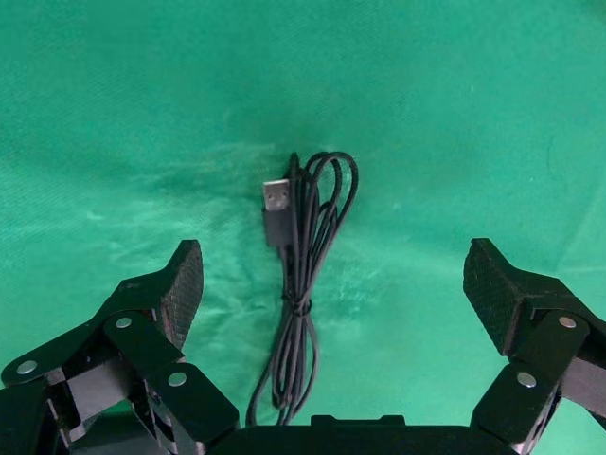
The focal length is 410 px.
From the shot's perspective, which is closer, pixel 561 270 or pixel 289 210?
pixel 289 210

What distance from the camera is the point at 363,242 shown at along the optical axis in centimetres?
21.1

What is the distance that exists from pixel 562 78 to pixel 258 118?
160mm

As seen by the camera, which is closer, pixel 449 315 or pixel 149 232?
pixel 149 232

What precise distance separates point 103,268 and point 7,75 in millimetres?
85

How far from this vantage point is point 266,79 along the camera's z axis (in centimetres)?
18.0

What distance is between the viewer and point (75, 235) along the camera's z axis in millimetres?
180

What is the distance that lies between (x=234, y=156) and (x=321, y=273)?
0.072 m

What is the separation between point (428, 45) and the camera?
0.192 m

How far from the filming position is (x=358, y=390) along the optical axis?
0.235 metres

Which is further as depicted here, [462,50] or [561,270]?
[561,270]

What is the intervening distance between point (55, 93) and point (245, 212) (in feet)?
0.295

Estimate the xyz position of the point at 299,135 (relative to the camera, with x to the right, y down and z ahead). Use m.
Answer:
(-0.001, -0.042, 0.189)

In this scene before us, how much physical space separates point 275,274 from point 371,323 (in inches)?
2.46

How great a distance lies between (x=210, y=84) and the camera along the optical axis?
0.577 ft

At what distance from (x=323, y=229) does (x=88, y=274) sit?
0.109 metres

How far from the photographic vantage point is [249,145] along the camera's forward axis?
18.6cm

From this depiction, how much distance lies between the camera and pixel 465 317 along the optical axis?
0.237 metres

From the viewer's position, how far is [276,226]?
7.53 inches

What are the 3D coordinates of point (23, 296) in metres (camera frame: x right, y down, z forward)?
(-0.124, 0.030, 0.183)

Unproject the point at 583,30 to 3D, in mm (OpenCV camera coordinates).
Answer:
(143, -100, 207)
